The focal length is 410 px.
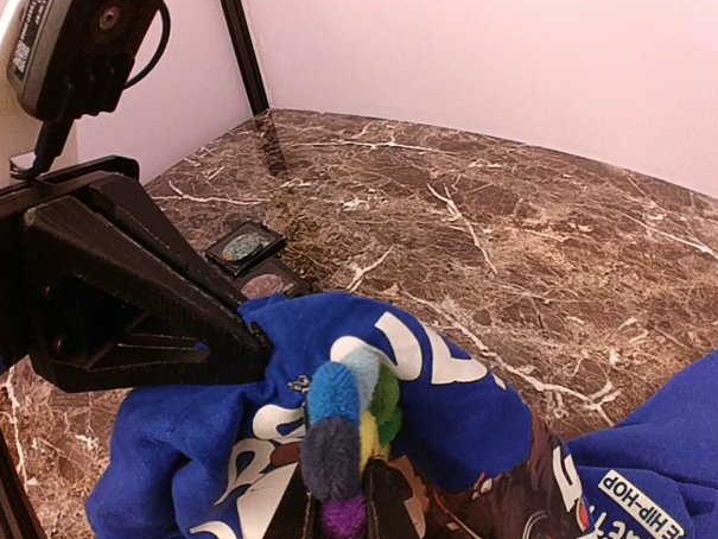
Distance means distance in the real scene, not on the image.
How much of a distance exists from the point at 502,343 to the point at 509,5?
16.92 inches

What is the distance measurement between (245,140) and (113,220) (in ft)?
2.06

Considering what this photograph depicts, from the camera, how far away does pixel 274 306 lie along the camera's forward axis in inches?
4.46

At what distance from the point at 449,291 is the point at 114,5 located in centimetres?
32.1

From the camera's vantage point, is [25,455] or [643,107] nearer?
[25,455]

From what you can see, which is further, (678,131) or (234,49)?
(234,49)

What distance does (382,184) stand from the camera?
0.50 metres

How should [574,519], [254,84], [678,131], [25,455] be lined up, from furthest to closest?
[254,84] → [678,131] → [25,455] → [574,519]

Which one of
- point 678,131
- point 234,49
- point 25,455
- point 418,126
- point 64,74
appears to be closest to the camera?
point 64,74

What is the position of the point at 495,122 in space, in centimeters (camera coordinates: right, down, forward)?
(20.4, -21.7, 55.5)

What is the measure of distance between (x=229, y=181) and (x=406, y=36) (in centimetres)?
34.9

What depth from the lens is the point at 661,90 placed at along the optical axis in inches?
14.78

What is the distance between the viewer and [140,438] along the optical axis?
0.341ft

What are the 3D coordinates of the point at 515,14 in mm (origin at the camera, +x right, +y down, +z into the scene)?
(209, -332, 435)

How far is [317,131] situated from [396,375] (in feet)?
2.03

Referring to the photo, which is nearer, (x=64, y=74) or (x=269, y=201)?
(x=64, y=74)

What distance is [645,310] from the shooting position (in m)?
0.30

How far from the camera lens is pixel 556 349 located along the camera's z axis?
28.8cm

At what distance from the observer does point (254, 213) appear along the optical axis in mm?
495

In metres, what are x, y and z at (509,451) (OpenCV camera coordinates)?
(0.052, 0.061, 0.122)

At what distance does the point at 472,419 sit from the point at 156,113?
0.72 m

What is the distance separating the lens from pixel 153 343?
0.12 metres

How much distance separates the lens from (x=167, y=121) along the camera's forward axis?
25.79 inches
